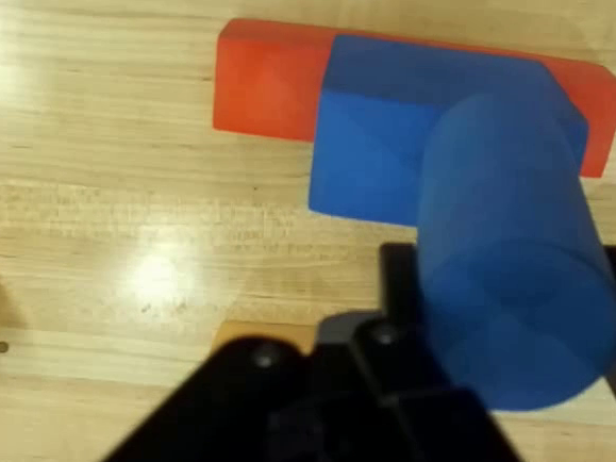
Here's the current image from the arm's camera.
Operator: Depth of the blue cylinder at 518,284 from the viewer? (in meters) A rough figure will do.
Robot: around 0.14 meters
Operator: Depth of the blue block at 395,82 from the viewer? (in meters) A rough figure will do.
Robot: around 0.23 meters
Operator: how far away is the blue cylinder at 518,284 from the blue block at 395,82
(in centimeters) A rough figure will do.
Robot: around 10 centimeters
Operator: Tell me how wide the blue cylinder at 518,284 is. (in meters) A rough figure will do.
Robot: around 0.04 meters
